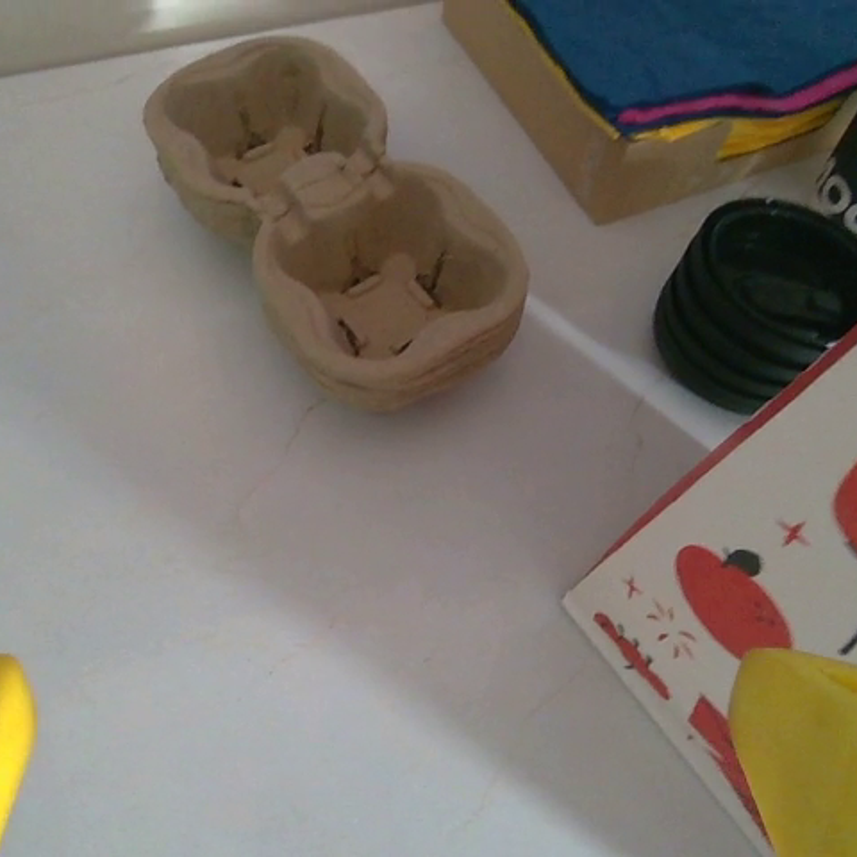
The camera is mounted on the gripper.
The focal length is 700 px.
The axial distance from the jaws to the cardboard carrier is 0.258 m.
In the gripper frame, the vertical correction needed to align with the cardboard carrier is 0.013 m up.
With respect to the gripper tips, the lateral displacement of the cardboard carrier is 0.016 m to the left.
